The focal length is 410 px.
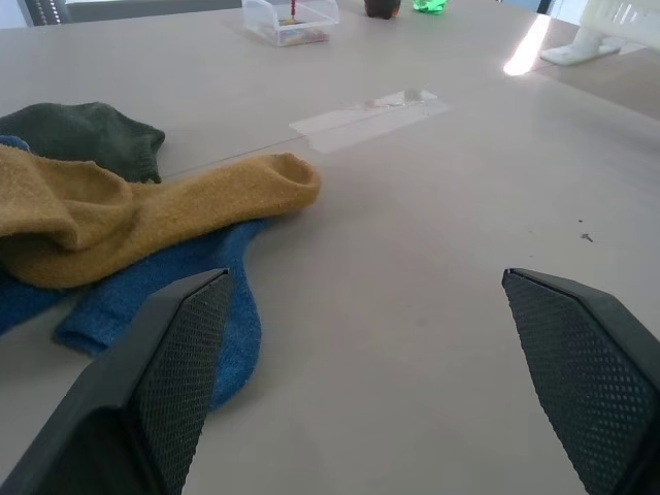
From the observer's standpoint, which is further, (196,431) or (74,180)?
(74,180)

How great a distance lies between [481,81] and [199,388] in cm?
49.0

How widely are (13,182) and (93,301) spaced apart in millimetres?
71

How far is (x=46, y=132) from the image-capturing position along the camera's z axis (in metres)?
0.26

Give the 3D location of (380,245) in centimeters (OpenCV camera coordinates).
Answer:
(2.9, -0.2, 24.3)

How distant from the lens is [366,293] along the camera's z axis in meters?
0.21

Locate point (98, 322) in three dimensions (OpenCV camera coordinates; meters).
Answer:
(-0.104, 0.033, 0.178)

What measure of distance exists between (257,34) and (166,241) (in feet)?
1.40

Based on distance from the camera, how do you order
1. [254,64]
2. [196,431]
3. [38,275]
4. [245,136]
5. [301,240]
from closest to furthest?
1. [196,431]
2. [38,275]
3. [301,240]
4. [245,136]
5. [254,64]

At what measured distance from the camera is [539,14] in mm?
758

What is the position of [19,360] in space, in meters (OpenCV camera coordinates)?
(-0.136, 0.048, 0.172)

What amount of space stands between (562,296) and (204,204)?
192 millimetres

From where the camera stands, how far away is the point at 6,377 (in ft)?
0.54

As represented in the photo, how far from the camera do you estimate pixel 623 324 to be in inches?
2.68

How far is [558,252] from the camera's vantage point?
0.25 metres

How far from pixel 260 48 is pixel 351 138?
236mm

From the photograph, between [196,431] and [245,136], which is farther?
[245,136]

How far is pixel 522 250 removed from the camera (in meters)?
0.25

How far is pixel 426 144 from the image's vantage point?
1.131ft

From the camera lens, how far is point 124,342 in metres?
0.07

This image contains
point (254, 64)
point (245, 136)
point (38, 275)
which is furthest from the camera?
point (254, 64)

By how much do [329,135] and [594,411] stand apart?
1.006 feet

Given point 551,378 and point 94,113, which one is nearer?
point 551,378
